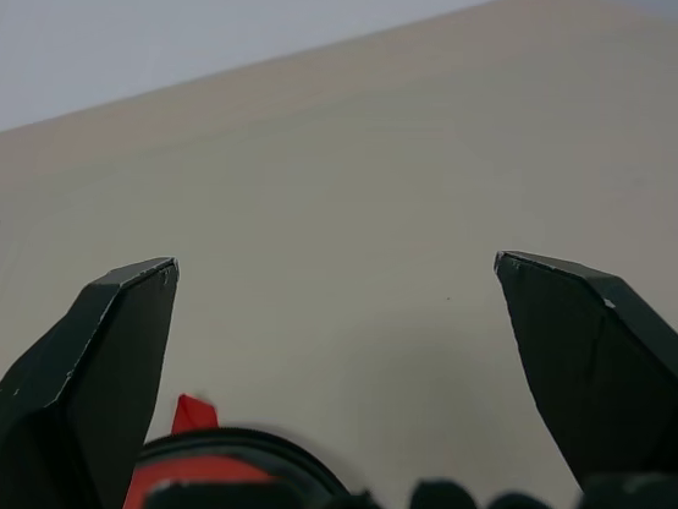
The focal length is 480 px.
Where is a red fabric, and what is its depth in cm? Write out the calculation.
Location: (196, 414)
Endpoints: (174, 415), (214, 408)
Size in the image = √((214 - 174)² + (415 - 408)²) = 41 px
Physical size ≈ 2.0 cm
Depth = focal length · physical size / size in the image = 480 · 2.0 / 41 = 23.4 cm
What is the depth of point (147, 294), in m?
0.084
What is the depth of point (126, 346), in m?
0.073
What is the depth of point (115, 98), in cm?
61.4
